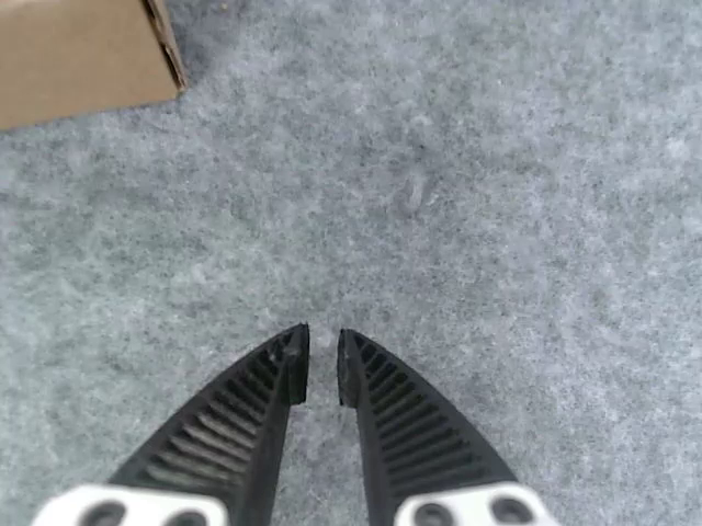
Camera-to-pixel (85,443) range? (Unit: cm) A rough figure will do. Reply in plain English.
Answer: Maybe 18 centimetres.
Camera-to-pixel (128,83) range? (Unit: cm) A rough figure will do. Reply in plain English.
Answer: Maybe 18 centimetres.
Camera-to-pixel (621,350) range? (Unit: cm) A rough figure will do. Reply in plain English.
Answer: Maybe 21 centimetres.
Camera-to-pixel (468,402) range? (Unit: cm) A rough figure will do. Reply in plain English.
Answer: Maybe 20 centimetres.
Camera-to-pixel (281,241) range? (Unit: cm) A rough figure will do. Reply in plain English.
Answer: Maybe 20 centimetres.
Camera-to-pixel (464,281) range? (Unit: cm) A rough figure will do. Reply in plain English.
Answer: Maybe 21 centimetres.
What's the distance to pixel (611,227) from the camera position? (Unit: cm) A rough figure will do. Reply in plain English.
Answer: It's 22 centimetres away.
